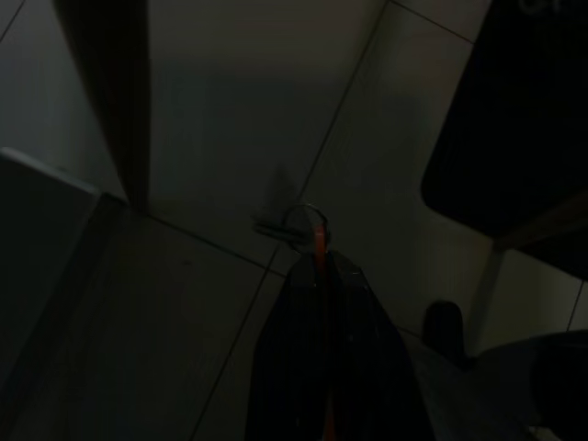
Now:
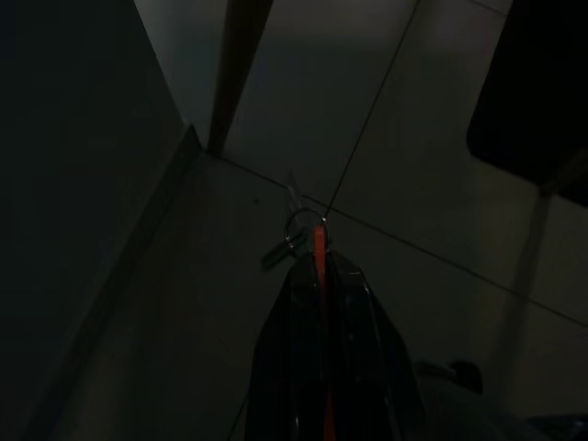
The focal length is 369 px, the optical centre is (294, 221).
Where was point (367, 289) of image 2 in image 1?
on the gripper
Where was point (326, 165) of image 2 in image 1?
[264, 221]
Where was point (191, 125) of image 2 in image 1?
[104, 193]
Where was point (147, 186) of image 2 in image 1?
[52, 267]
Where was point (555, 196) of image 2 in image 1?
[510, 250]
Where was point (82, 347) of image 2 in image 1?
out of view
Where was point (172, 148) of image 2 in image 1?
[81, 220]
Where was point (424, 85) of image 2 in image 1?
[377, 125]
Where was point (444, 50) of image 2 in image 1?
[402, 83]
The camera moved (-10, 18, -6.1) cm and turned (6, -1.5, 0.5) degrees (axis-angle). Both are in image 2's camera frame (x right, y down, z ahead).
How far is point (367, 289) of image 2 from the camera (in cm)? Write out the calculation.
Same point in image 1: it moves with the camera, so can't triangulate
Depth ≈ 8.3 cm
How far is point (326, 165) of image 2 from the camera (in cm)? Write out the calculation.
Same point in image 1: (264, 221)
Lens distortion: small
Corrected for the turn = (264, 221) rotated by (-6, 1.5, -0.5) degrees = (274, 260)
Shift in y = 260 - 165 = 95 px
Pixels from centre = 260 - 221 = 39 px
Depth = (focal length * move down - pixels from centre * move ahead) / shift = (369 * 18 - 39 * (-6.1)) / 95 = (6642 - (-237.9)) / 95 = 6879.9 / 95 = 72.4 cm
